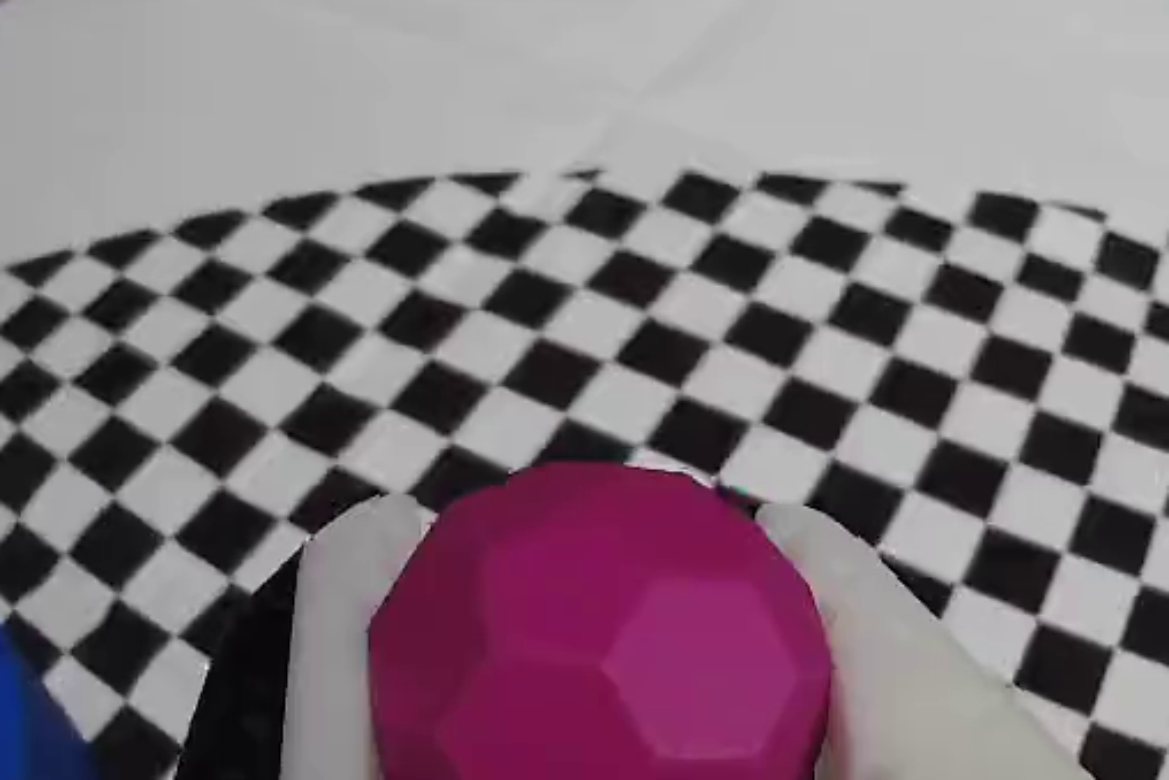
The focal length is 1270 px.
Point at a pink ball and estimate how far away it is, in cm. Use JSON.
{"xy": [604, 661], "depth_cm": 8.4}
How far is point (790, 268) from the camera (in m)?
0.347
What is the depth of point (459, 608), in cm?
8.9
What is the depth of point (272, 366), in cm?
32.0
